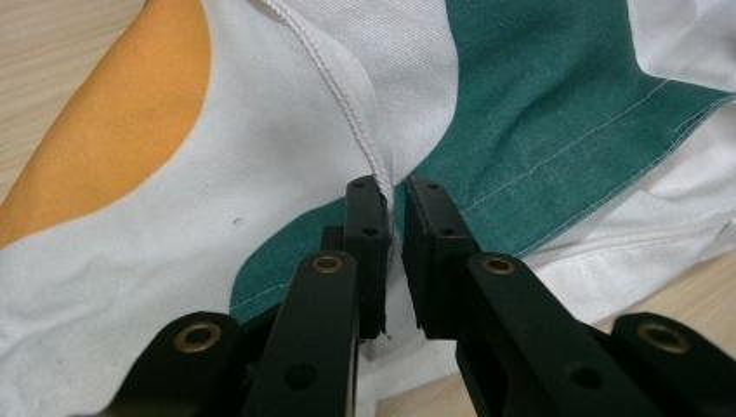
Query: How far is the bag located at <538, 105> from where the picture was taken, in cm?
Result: approximately 14.9 cm
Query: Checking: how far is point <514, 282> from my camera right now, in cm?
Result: approximately 7.1 cm
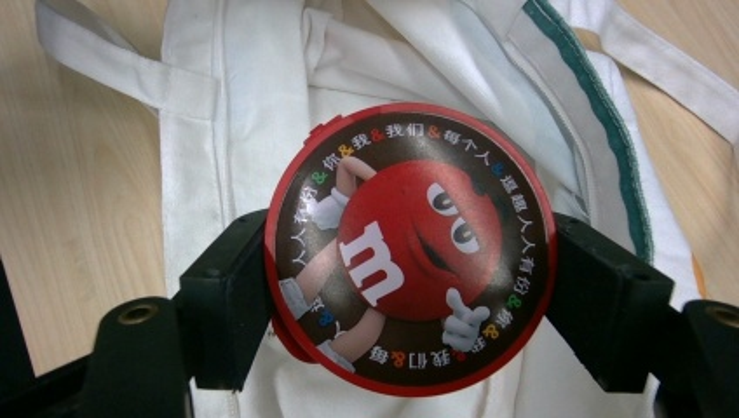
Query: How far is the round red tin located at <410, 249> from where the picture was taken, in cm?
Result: approximately 7.8 cm
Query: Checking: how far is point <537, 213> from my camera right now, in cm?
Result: approximately 8.0 cm
